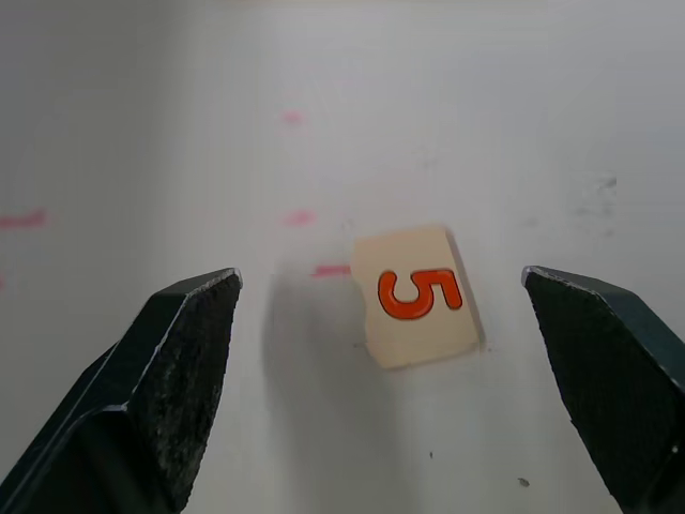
Before the grasp: does the tile at (417, 310) fit within a 1 cm grip aperture?
No.
What distance is the tile at (417, 310) from the camera at (cm)? Round it. Number only.
11
